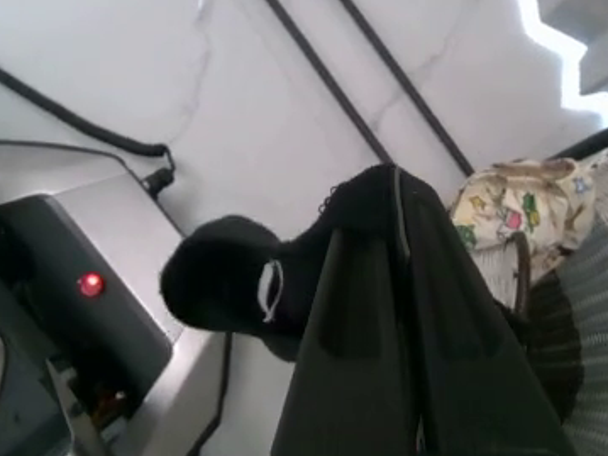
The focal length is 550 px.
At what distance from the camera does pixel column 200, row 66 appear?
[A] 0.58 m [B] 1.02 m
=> [B] 1.02 m
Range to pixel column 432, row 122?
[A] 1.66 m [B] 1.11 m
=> [B] 1.11 m
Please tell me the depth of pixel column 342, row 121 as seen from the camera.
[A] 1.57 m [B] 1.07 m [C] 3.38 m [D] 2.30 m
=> [B] 1.07 m
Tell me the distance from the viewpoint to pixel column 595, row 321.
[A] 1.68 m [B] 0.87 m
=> [B] 0.87 m
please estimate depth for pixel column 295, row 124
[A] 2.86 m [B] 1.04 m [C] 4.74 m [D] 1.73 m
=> [B] 1.04 m
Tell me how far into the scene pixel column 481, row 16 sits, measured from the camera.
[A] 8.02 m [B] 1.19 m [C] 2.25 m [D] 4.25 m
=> [B] 1.19 m
